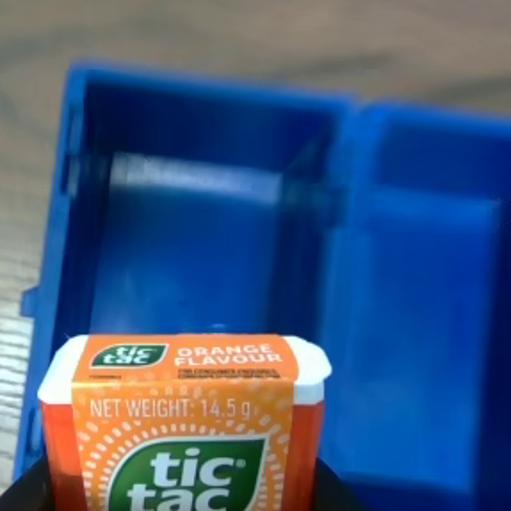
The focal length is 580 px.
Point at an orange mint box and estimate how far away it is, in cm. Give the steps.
Pixel: (180, 412)
Endpoints: (50, 465), (314, 465)
Span in pixels = 314 − 50 = 264 px
Real span ≈ 3.4 cm
Distance = focal length × real span ÷ span in pixels = 580 × 3.4 ÷ 264 = 7.5 cm
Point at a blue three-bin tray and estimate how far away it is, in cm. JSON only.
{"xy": [506, 259], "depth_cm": 26.1}
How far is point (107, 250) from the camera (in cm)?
26.4
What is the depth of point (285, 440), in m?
0.07
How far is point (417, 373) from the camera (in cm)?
26.5
